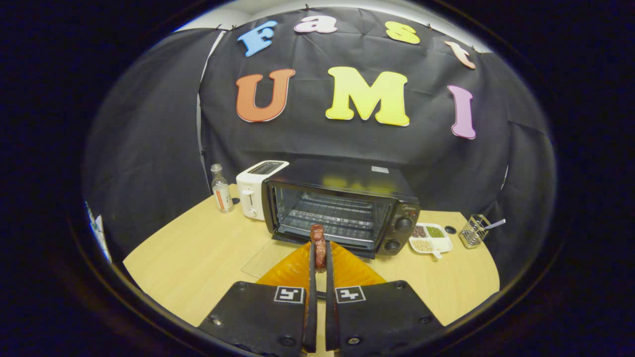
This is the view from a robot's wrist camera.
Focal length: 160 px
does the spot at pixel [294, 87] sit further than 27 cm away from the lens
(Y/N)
Y.
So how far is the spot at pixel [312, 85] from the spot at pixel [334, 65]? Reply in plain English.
They're about 15.6 cm apart.
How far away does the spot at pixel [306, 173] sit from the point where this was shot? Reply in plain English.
It's about 38.3 cm away.
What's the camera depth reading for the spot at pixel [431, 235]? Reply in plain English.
That's 38.3 cm.
